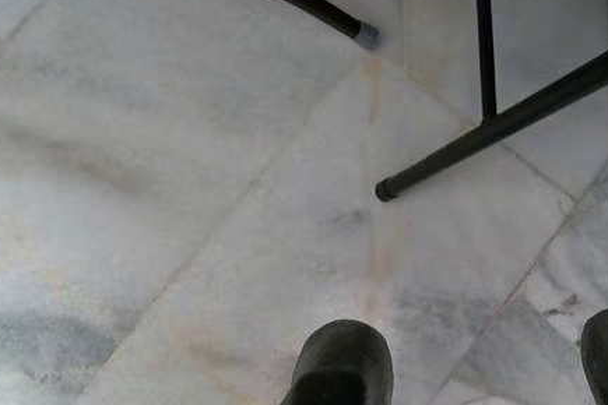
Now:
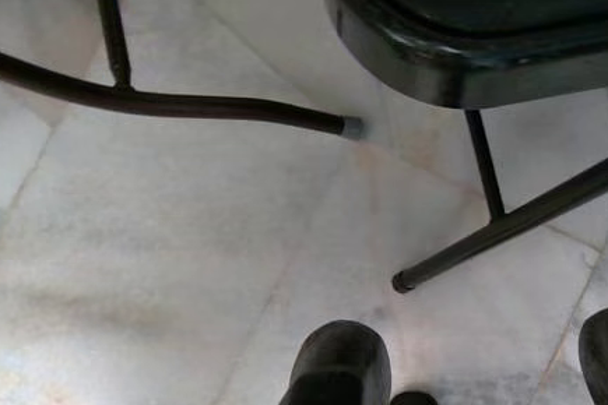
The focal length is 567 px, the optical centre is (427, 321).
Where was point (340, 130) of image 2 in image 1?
[355, 34]
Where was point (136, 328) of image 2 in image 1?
[114, 184]
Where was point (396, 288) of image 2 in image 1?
[378, 195]
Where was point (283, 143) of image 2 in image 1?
[296, 36]
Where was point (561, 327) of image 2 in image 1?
[527, 265]
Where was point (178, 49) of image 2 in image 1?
out of view
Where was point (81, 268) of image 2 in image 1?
[70, 114]
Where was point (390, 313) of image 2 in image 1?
[368, 218]
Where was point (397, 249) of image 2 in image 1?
[386, 159]
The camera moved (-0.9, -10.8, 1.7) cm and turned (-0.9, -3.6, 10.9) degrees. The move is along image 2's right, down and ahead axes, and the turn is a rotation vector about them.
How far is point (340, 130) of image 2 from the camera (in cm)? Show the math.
Match in image 1: (355, 34)
Lens distortion: small
With the camera's turn undone = (355, 34) rotated by (0.9, 3.6, -10.9) degrees = (337, 41)
Disparity in y = 41 − 130 = -89 px
Pixels from centre = 41 − 321 = -280 px
Depth = (focal length × move down − pixels from centre × move ahead) / disparity = (567 × (-10.8) − (-280) × 1.7) / (-89) = (-6123.6 − (-476)) / (-89) = -5647.6 / (-89) = 63.5 cm
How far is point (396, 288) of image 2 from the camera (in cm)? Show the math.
Match in image 1: (378, 195)
Lens distortion: small
With the camera's turn undone = (378, 195) rotated by (0.9, 3.6, -10.9) degrees = (390, 194)
Disparity in y = 194 − 288 = -94 px
Pixels from centre = 194 − 321 = -127 px
Depth = (focal length × move down − pixels from centre × move ahead) / disparity = (567 × (-10.8) − (-127) × 1.7) / (-94) = (-6123.6 − (-215.9)) / (-94) = -5907.7 / (-94) = 62.8 cm
